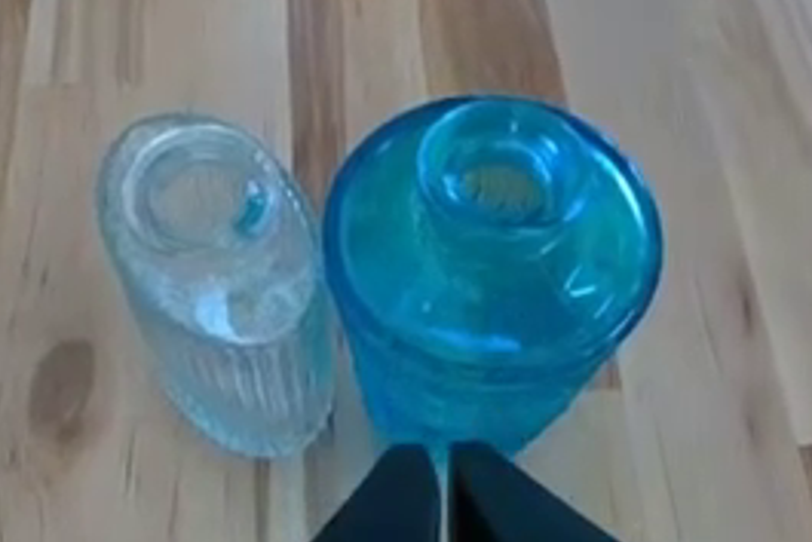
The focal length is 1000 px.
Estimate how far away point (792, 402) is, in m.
0.27
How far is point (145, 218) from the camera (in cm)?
21.2
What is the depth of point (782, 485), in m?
0.26
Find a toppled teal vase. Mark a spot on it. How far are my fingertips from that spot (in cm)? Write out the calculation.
Where the fingertips would meet: at (440, 486), depth ≈ 10.9 cm
Toppled teal vase: at (491, 212), depth ≈ 19.0 cm
Forward = object depth - fingertip depth = 19.0 - 10.9 = 8.1 cm
Right of the fingertips ≈ 1.8 cm
Down from the fingertips ≈ -3.8 cm
Total distance = sqrt(forward^2 + right^2 + down^2) = sqrt(8.1^2 + 1.8^2 + (-3.8)^2) = 9.1 cm
